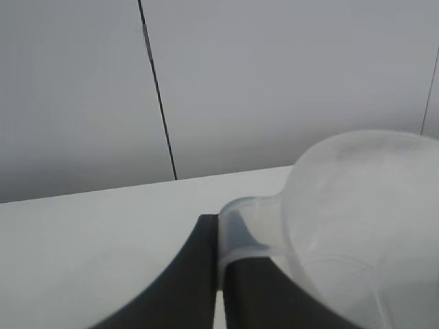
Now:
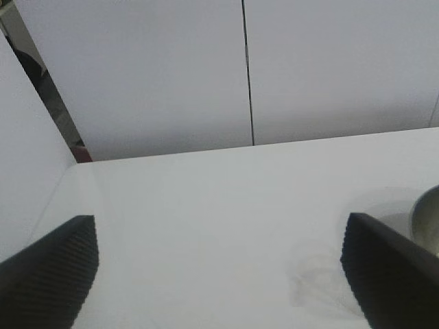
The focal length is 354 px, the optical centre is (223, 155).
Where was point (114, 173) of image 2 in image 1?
out of view
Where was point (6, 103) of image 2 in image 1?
out of view
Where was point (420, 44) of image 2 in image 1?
[409, 20]
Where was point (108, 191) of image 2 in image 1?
out of view
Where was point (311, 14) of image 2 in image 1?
out of view
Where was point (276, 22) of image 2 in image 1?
out of view
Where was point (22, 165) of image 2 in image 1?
out of view
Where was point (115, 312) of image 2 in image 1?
out of view
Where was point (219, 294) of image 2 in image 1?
out of view
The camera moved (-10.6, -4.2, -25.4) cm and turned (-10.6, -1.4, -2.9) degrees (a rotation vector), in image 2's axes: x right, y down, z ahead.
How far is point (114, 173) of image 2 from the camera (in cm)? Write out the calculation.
In image 1: out of view, so can't triangulate
Estimated depth ~ 72.1 cm
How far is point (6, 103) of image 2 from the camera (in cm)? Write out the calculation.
In image 1: out of view, so can't triangulate
Estimated depth ~ 60.2 cm
